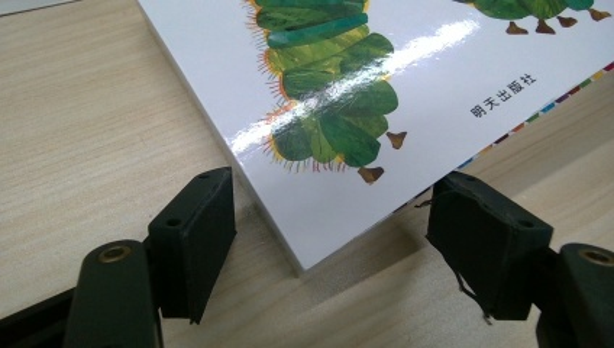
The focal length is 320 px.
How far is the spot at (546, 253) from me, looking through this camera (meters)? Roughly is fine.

0.06

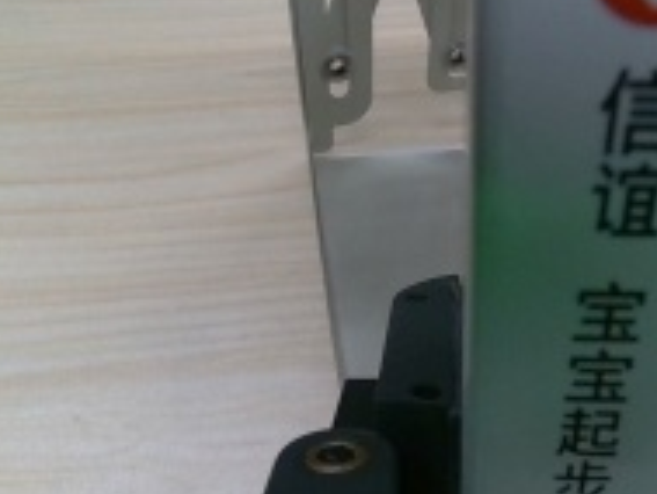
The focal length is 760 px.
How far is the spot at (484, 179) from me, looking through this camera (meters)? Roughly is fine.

0.05

